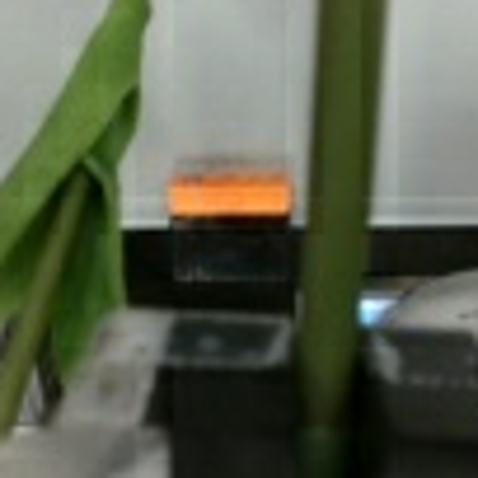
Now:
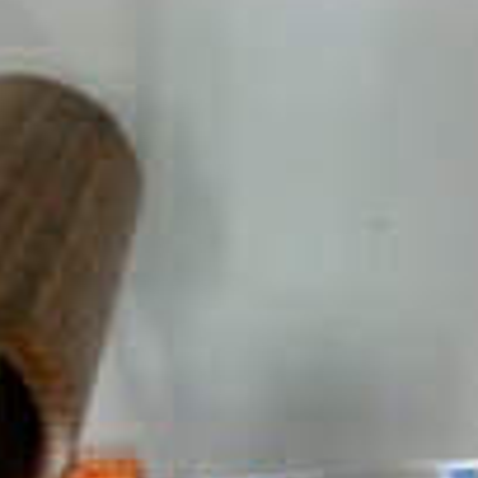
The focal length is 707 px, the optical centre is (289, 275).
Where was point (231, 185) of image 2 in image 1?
out of view
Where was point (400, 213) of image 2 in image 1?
out of view
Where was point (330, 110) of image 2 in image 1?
out of view
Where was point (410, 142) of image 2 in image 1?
out of view
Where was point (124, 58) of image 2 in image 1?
out of view
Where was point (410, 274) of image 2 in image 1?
out of view
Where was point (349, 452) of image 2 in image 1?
out of view
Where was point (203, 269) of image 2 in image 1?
out of view
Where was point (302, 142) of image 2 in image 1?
out of view
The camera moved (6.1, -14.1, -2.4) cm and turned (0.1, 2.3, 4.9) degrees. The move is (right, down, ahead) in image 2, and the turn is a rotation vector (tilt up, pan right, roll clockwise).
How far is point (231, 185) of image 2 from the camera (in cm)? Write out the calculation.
In image 1: out of view, so can't triangulate
Depth by eye: about 30.3 cm
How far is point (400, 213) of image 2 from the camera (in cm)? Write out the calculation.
In image 1: out of view, so can't triangulate
Depth by eye: about 31.4 cm
